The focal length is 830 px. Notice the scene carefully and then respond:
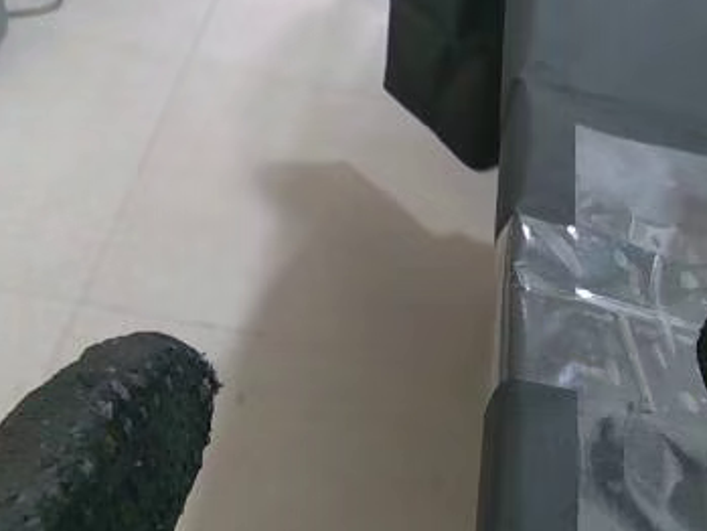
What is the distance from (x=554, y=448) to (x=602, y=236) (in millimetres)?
88

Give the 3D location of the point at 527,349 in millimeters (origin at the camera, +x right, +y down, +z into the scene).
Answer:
(55, 27, 260)

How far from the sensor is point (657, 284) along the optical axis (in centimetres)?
28.2

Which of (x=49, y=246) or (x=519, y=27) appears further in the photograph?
(x=49, y=246)

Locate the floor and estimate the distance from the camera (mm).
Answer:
[236,207], 1195 mm

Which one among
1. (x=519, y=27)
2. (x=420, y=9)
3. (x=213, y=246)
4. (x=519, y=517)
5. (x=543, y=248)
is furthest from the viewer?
(x=213, y=246)

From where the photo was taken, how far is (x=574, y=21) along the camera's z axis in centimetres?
36.1

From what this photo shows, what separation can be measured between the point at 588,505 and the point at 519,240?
96mm

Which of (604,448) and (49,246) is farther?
(49,246)

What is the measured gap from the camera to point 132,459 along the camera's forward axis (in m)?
0.079

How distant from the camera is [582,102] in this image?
0.325 meters

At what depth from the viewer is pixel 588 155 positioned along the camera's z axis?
1.026 feet

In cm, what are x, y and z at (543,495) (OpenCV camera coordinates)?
(5.4, 6.5, 23.1)

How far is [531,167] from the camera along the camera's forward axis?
0.307 meters

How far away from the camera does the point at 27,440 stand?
75 millimetres

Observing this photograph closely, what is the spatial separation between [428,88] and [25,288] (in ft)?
1.799

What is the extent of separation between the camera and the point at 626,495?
0.770 feet

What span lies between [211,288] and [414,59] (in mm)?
392
